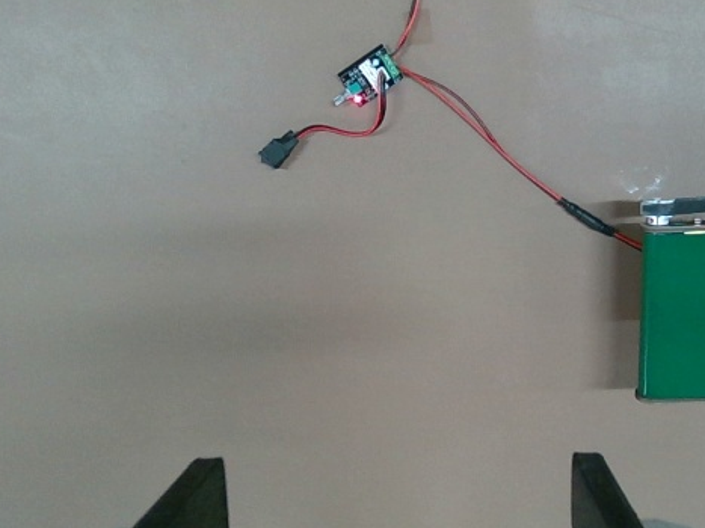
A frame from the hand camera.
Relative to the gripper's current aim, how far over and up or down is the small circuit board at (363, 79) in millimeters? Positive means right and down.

-59, -181

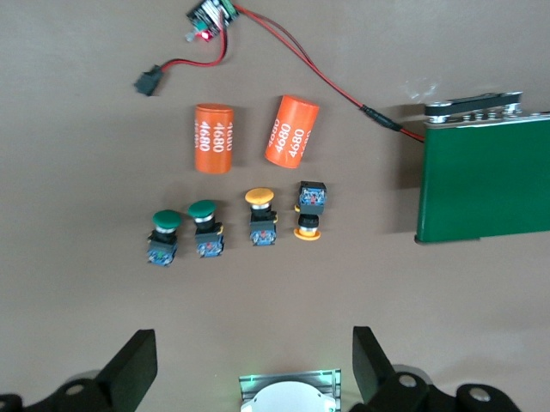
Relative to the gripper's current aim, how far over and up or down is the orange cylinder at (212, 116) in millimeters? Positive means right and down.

-65, -151

